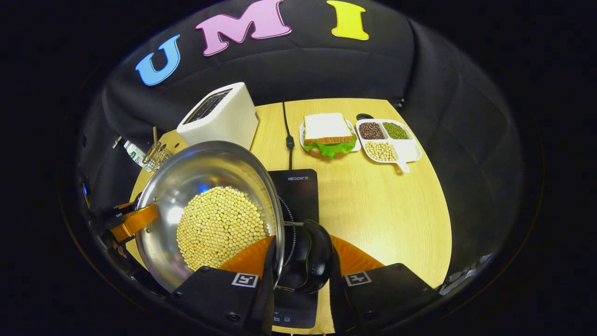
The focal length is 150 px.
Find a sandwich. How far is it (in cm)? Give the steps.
Location: (330, 136)
Endpoints: (303, 135), (356, 135)
Size in the image = 356 - 303 = 53 px
True size: about 10.8 cm
Depth = focal length * true size / size in the image = 150 * 10.8 / 53 = 30.6 cm
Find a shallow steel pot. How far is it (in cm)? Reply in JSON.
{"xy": [214, 164], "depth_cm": 19.3}
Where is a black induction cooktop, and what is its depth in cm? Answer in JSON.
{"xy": [295, 182], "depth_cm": 24.7}
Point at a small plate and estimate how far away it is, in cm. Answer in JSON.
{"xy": [357, 147], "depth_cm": 30.3}
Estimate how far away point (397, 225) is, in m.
0.209
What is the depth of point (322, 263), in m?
0.087
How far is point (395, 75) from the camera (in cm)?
45.6
